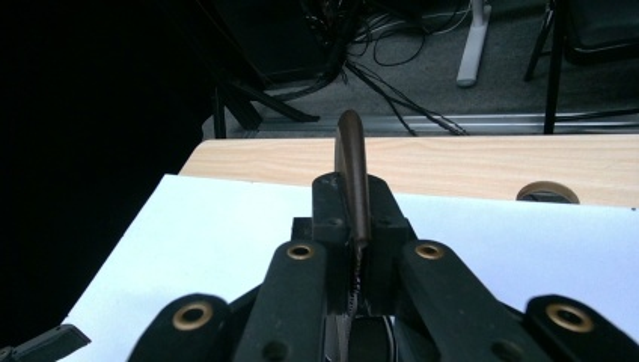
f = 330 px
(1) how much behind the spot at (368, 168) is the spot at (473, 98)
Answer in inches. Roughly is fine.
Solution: 32 in.
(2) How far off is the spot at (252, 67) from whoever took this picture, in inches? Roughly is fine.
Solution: 58 in.
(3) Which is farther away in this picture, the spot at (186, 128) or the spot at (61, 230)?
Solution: The spot at (186, 128).
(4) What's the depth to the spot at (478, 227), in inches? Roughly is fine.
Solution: 12 in.
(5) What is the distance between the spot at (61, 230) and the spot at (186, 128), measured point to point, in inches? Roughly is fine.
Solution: 25 in.
